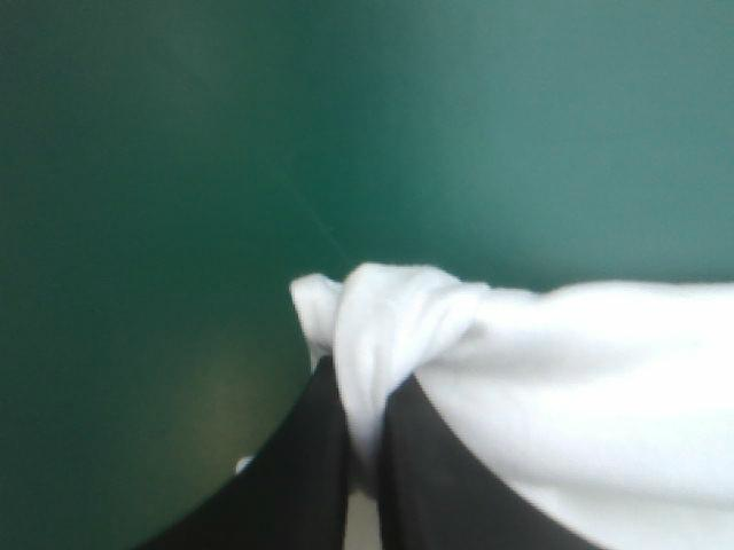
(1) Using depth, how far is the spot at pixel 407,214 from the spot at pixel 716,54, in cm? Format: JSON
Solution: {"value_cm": 9.2}
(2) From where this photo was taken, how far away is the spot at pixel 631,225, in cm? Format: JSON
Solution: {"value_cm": 15.4}
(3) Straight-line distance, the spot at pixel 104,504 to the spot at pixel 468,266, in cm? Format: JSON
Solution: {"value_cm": 13.6}
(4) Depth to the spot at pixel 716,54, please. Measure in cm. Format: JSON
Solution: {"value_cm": 15.3}
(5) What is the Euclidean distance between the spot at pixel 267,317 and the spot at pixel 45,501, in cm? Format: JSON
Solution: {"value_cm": 9.6}
